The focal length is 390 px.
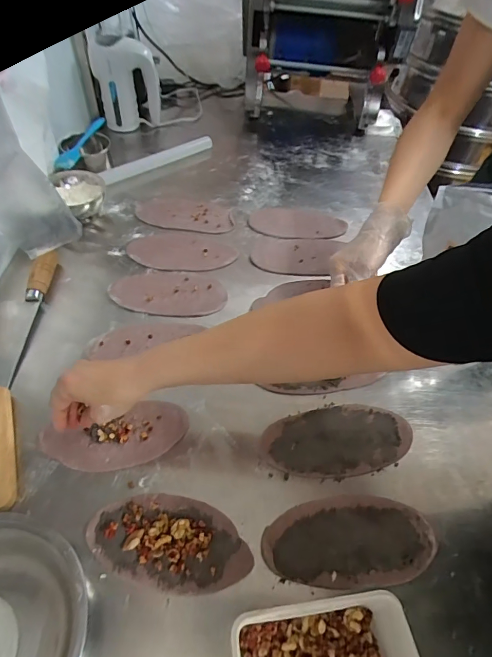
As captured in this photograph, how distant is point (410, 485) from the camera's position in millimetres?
471

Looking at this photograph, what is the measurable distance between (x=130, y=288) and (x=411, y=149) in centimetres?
47.6

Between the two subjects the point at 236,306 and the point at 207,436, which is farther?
the point at 236,306

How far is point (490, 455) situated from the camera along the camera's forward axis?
0.504 metres

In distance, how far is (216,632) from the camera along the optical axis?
371 mm

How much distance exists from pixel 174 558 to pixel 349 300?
1.013 ft

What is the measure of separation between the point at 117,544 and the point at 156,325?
290 millimetres

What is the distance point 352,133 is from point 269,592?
1033 millimetres

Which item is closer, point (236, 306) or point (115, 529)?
point (115, 529)

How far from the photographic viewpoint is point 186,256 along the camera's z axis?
0.680 metres

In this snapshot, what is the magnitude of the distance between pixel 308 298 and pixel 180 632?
1.103 feet

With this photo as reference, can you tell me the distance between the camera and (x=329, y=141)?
38.77 inches

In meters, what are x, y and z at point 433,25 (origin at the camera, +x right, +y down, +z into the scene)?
(0.473, -0.761, 0.979)

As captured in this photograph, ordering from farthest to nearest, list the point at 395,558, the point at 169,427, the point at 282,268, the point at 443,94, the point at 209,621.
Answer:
1. the point at 282,268
2. the point at 443,94
3. the point at 169,427
4. the point at 395,558
5. the point at 209,621

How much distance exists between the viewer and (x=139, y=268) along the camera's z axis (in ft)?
2.126

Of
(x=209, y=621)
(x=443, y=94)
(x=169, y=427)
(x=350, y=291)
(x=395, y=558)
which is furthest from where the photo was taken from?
(x=443, y=94)

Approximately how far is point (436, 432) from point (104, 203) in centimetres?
68.4

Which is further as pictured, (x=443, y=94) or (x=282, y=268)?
(x=282, y=268)

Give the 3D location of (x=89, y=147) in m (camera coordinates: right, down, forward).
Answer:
(-0.329, -0.379, 0.815)

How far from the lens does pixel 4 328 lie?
1.797ft

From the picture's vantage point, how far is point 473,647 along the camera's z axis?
0.376 m

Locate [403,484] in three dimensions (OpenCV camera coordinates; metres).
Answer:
(0.191, 0.189, 0.471)

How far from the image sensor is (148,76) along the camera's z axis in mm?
849
